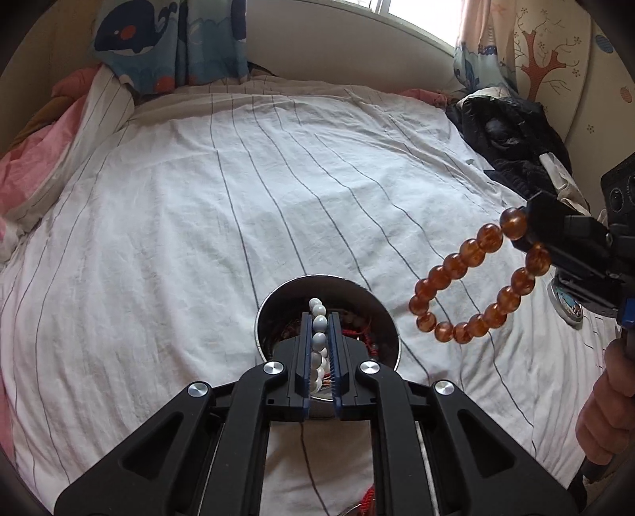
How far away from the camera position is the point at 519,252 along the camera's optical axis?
0.299 meters

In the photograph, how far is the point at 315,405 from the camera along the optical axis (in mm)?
126

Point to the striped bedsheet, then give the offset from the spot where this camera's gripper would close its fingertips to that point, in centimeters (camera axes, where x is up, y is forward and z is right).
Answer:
(238, 199), offset (10.9, 15.7, -9.6)

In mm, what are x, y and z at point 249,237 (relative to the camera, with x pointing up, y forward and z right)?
(22, 242, -68)

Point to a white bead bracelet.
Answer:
[318, 324]

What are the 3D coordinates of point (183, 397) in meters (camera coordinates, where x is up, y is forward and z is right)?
(-0.045, 0.062, -0.043)

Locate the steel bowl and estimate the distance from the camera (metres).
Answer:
[278,296], 0.167 metres

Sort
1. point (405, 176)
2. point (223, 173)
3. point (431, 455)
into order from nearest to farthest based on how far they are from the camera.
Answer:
point (431, 455) → point (223, 173) → point (405, 176)

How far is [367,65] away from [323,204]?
2.974 feet

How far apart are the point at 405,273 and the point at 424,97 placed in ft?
3.384

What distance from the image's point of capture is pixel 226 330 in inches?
6.69

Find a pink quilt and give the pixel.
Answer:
[36, 159]

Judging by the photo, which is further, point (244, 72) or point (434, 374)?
point (244, 72)

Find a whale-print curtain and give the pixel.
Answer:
[159,40]

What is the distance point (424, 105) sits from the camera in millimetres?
789

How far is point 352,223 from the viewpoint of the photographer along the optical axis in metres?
0.286

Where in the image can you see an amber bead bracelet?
(476,278)

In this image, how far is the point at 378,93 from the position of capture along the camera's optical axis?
2.405 ft

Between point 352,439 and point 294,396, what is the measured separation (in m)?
0.107

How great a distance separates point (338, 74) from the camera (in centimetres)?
77.8

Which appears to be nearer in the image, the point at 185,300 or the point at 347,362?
the point at 347,362

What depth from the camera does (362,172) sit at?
388 millimetres

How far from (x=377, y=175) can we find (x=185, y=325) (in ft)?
1.155
